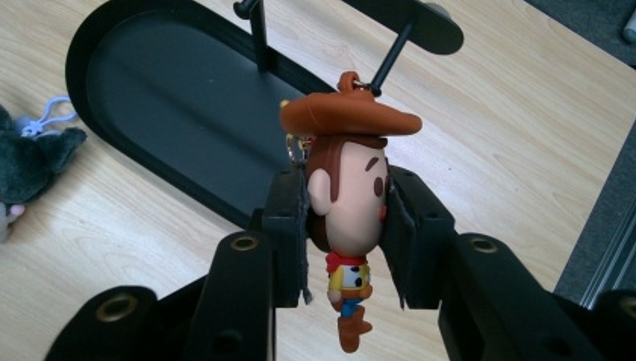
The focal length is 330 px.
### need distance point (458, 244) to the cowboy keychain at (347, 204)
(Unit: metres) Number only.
0.030

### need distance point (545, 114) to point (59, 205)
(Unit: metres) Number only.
0.502

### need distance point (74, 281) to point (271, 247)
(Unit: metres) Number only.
0.323

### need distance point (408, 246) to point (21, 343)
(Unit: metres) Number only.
0.380

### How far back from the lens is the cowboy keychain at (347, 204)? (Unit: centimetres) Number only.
9.0

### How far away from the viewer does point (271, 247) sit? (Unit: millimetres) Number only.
72

